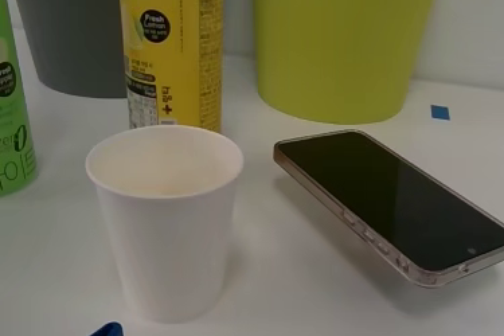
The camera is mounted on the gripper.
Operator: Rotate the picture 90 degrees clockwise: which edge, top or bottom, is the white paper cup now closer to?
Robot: top
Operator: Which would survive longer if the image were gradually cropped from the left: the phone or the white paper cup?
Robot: the phone
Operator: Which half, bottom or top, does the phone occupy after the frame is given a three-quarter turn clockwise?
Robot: top
